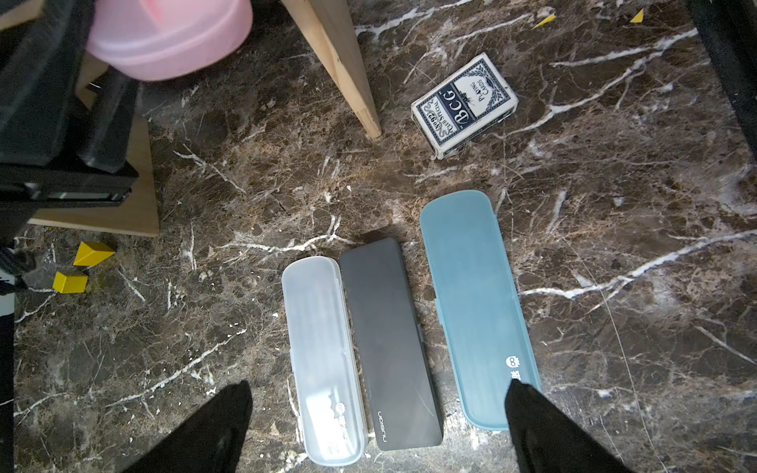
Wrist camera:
- distance from fingertips to the card box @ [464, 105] (metres): 0.281
- distance from fingertips to the black case @ [389, 344] (metres): 0.191
- distance from fingertips to the teal case @ [475, 306] (metres): 0.197
